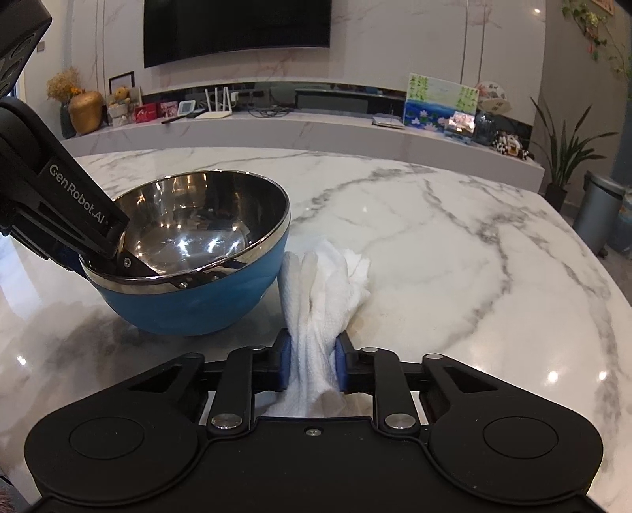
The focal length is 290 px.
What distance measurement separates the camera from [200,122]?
1415mm

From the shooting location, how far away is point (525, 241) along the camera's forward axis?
0.973ft

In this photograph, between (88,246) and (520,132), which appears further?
(520,132)

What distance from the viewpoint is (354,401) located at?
13.1 cm

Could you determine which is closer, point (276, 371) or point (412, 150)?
point (276, 371)

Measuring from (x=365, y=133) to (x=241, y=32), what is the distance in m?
0.916

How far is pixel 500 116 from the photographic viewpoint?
1231 millimetres

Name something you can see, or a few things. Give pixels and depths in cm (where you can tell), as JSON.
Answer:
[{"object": "potted plant", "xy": [565, 158]}, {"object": "bowl", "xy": [190, 300], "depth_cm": 11.7}, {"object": "grey bin", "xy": [597, 209]}, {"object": "long white counter", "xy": [316, 130], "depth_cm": 134.6}, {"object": "crumpled white cloth", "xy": [328, 280]}, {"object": "marble table", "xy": [454, 245], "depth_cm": 27.7}]

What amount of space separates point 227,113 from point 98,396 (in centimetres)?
173.0

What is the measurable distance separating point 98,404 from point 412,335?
0.584ft

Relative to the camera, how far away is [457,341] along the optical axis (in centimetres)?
17.9

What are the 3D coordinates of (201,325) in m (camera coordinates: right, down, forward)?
(-0.053, 0.029, 0.131)

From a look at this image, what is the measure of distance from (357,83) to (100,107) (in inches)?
77.23

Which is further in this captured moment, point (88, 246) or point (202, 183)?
point (202, 183)

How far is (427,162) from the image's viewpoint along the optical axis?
4.304ft

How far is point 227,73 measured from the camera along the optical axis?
1448mm

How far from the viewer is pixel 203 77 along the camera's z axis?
1.482 meters

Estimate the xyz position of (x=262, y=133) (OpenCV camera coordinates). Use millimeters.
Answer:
(-267, -679, 1403)
